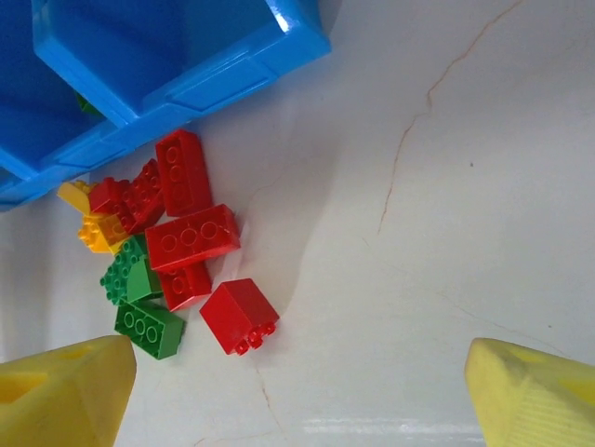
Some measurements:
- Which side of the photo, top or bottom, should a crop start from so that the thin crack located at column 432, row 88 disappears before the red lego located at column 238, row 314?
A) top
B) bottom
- A)
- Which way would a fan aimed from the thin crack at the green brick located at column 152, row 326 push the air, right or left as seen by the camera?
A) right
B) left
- B)
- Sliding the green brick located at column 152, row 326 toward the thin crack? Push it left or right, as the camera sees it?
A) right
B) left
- A)
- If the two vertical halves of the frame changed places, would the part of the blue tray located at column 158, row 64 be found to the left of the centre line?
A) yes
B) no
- B)
